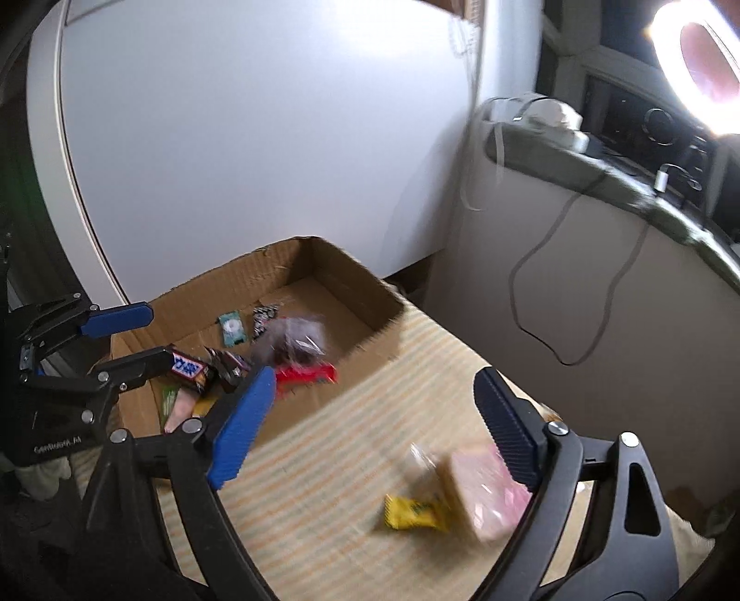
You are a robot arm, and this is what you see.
distance camera to pixel (298, 173)	32 cm.
sensor-to-pixel (170, 154) distance	21 cm.
camera range to pixel (434, 153)	46 cm.
pixel (221, 338) z-depth	27 cm.
spatial distance pixel (170, 154) to pixel (221, 338)	20 cm.
